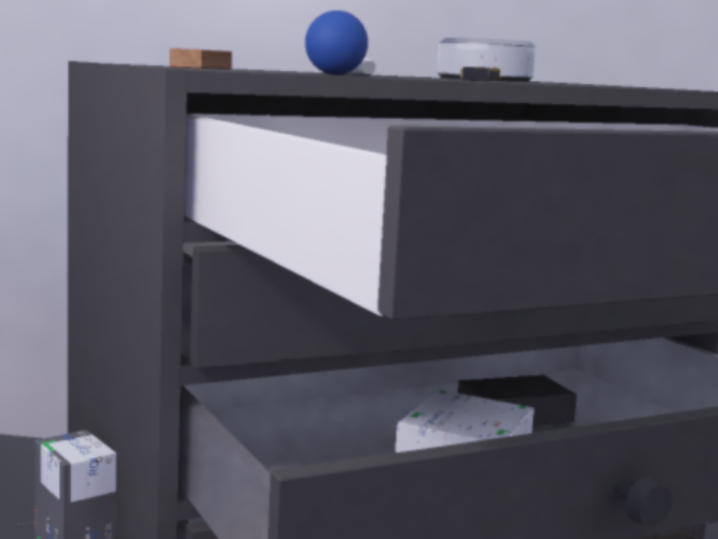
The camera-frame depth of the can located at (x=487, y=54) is 83 centimeters.
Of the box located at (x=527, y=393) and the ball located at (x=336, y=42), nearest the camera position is the ball.
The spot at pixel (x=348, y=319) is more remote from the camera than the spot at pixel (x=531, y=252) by 23 centimeters.
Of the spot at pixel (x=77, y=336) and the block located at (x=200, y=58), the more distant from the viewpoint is the spot at pixel (x=77, y=336).
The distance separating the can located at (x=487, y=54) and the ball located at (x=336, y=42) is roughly 24 centimeters.
